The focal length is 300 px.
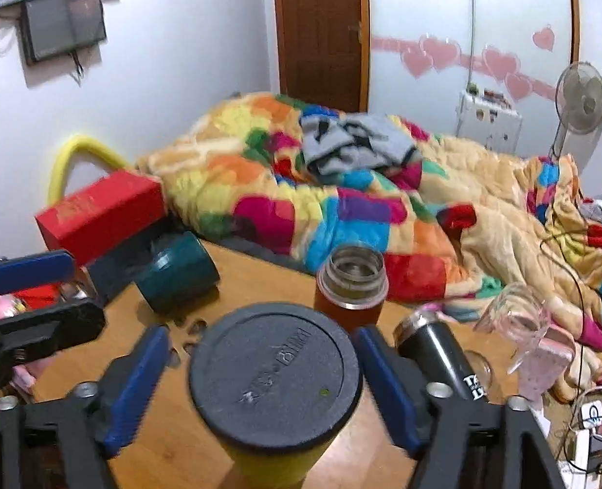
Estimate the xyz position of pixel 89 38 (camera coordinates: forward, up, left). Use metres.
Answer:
(0.838, 0.935, 0.879)

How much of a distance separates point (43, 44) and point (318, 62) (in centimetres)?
233.2

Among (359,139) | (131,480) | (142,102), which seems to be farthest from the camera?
(142,102)

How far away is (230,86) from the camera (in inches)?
83.57

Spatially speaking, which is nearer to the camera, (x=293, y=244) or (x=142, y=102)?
(x=293, y=244)

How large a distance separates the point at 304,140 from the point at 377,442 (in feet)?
2.629

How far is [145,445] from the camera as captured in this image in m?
0.206

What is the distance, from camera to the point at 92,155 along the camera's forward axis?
1151mm

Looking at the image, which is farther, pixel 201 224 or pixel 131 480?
pixel 201 224

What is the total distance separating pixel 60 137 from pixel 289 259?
120.1 cm

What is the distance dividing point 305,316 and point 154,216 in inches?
24.36

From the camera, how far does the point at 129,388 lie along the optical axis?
7.0 centimetres

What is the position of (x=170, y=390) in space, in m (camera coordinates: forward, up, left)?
(0.257, -0.149, 0.128)

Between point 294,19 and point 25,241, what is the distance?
2.747 meters

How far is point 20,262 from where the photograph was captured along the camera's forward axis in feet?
0.358

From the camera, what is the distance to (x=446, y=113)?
1800 millimetres

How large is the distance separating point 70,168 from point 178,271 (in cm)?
123.0

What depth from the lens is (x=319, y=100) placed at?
2.685 meters

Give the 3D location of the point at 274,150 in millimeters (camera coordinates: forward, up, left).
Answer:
(948, 307, 80)

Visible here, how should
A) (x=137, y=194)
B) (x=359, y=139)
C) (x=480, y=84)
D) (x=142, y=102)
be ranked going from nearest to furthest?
(x=137, y=194)
(x=359, y=139)
(x=142, y=102)
(x=480, y=84)

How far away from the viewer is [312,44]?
2.352 meters

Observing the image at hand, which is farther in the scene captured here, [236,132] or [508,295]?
[236,132]

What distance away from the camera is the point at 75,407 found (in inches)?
2.18
